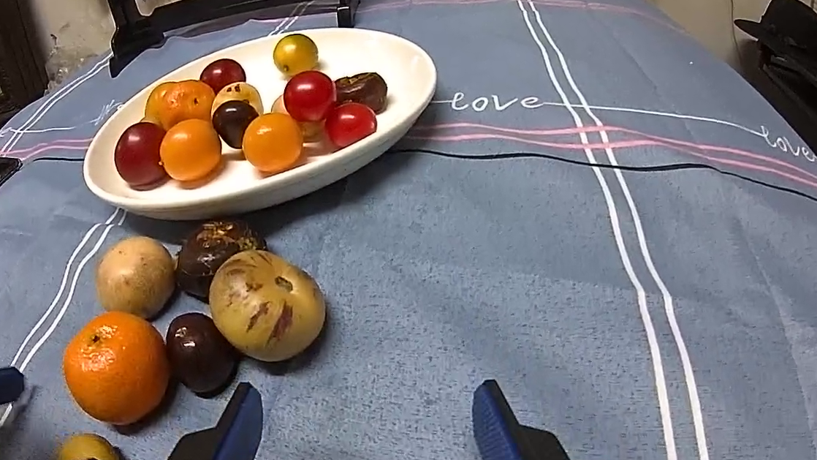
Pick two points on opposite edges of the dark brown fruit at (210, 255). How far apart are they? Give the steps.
True size ≈ 4.3 cm
Edge pixels: (178, 284), (247, 224)
Size in pixels = sqrt((247 - 178)^2 + (284 - 224)^2) = 91 px
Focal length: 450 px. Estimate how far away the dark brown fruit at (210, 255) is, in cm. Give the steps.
Depth = focal length * true size / size in pixels = 450 * 4.3 / 91 = 21.3 cm
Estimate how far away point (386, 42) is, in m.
0.328
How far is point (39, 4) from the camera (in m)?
1.099
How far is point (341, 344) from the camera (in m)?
0.177
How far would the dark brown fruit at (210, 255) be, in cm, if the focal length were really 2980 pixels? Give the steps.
Depth = focal length * true size / size in pixels = 2980 * 4.3 / 91 = 140.8 cm
